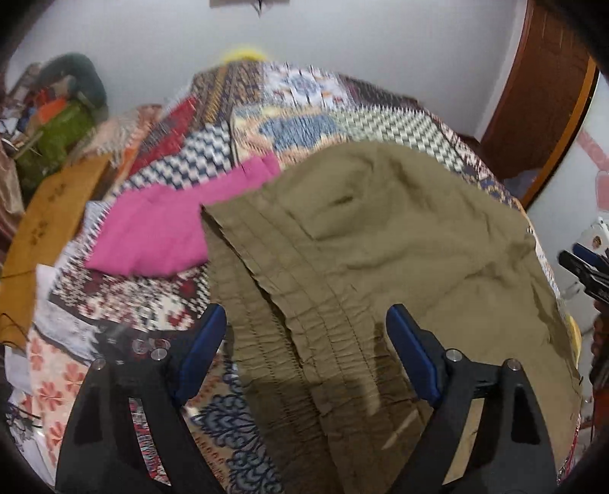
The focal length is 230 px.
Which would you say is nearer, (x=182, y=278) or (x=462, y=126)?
(x=182, y=278)

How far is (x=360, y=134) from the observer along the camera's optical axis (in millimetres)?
326

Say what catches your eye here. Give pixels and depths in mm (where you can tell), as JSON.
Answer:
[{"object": "wooden lap desk", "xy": [50, 213]}, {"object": "patchwork bedspread", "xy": [289, 118], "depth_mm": 331}, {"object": "pink garment", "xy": [171, 224], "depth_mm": 234}]

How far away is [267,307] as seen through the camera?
0.143m

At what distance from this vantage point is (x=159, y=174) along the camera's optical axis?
1.014ft

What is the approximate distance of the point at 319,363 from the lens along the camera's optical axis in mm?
115

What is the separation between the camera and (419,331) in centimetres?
8.1

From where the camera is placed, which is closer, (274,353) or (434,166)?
(274,353)

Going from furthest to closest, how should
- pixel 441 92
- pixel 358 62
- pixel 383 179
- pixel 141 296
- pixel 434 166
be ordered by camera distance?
pixel 441 92 > pixel 358 62 > pixel 434 166 > pixel 383 179 > pixel 141 296

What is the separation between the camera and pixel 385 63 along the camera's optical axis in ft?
3.617

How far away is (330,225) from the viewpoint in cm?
17.6

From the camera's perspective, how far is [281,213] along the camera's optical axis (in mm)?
179

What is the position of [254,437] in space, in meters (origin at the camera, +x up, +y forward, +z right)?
(-0.113, 0.099, -0.030)

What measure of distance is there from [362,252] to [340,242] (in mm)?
18

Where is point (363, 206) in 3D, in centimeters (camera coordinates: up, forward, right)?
(3.3, 20.0, 5.1)

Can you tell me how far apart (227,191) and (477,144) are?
245.3 centimetres

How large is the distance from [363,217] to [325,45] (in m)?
1.358

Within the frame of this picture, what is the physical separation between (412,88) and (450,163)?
1.421 meters
